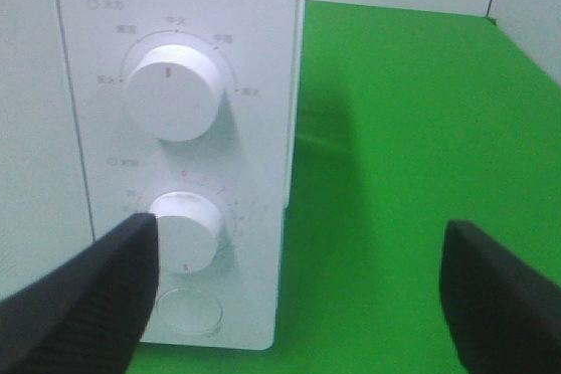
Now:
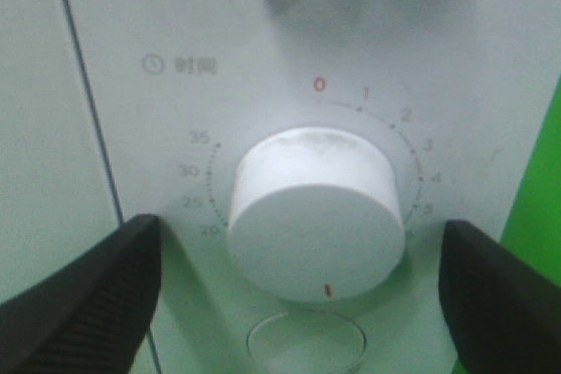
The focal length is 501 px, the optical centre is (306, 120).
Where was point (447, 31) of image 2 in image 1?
[235, 155]
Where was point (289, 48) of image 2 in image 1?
[170, 158]
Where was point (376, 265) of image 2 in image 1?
[206, 255]
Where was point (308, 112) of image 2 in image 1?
[180, 185]
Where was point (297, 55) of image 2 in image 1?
[174, 161]
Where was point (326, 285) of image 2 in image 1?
[184, 264]
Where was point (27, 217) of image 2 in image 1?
[50, 228]
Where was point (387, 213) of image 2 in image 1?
[208, 230]
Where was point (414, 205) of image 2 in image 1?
[234, 231]
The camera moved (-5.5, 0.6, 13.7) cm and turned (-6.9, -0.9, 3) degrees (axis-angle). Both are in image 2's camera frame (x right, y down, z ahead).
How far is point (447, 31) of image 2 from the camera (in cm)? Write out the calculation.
In image 1: (235, 155)
Lens distortion: small
With the camera's turn undone = (235, 155) rotated by (6.9, 0.9, -3) degrees = (243, 98)
Parallax in x = 243 - 447 = -204 px
Pixels from centre = 243 - 306 = -63 px
Depth = (focal length × move right - pixels from centre × move ahead) / parallax = (501 × (-5.5) - (-63) × 13.7) / (-204) = (-2755.5 - (-863.1)) / (-204) = -1892.4 / (-204) = 9.3 cm
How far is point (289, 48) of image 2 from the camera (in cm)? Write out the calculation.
In image 1: (170, 158)
Lens distortion: small
With the camera's turn undone = (170, 158) rotated by (6.9, 0.9, -3) degrees = (179, 104)
Parallax in x = 179 - 289 = -110 px
Pixels from centre = 179 - 306 = -127 px
Depth = (focal length × move right - pixels from centre × move ahead) / parallax = (501 × (-5.5) - (-127) × 13.7) / (-110) = (-2755.5 - (-1739.9)) / (-110) = -1015.6 / (-110) = 9.2 cm
